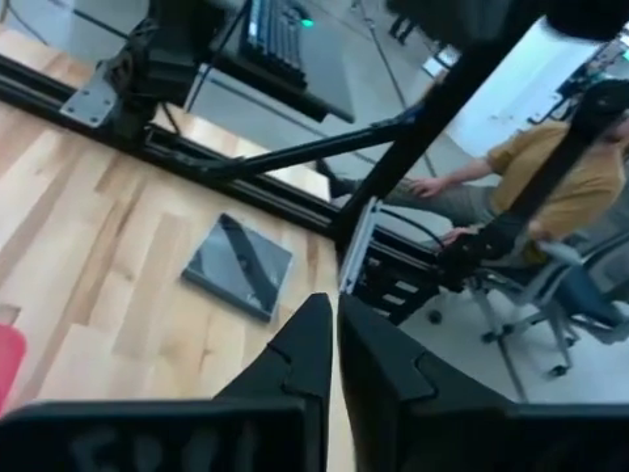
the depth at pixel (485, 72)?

approximately 20.7 in

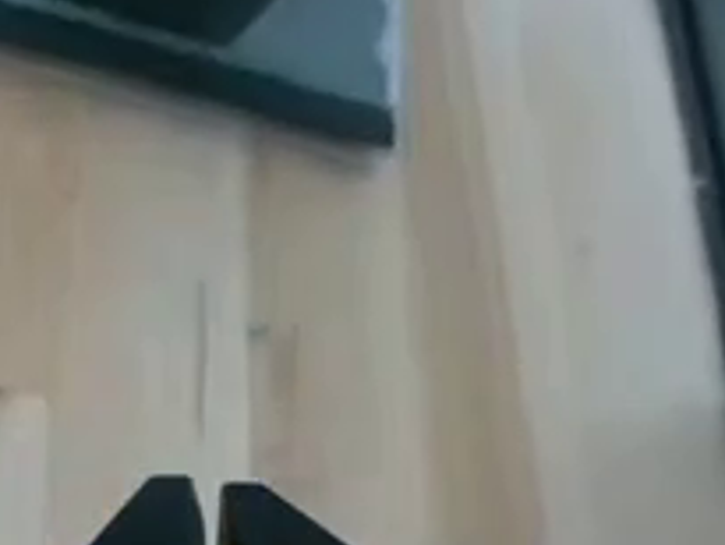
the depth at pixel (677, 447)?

approximately 12.3 in

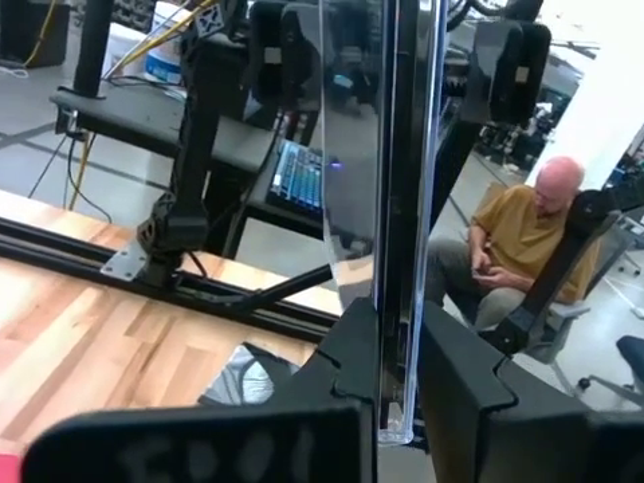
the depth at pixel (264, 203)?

approximately 40.8 in

